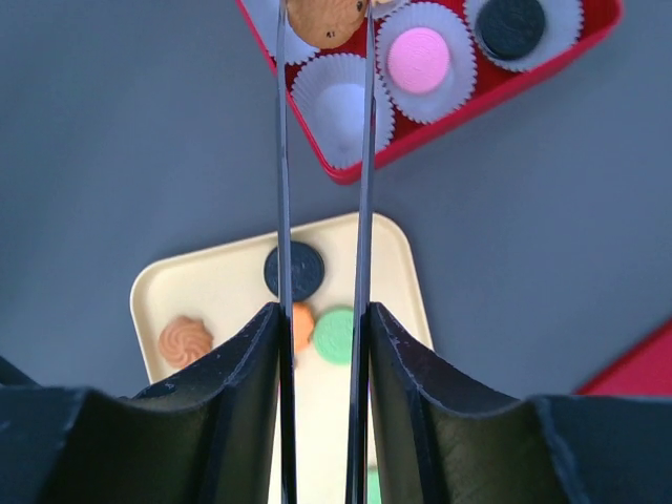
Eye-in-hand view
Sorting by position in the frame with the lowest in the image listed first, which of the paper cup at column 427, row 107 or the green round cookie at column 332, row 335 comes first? The green round cookie.
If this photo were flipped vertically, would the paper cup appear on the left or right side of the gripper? Right.
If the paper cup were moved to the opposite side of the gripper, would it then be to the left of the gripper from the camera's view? Yes.
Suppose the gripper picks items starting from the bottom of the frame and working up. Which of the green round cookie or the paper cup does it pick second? The paper cup.
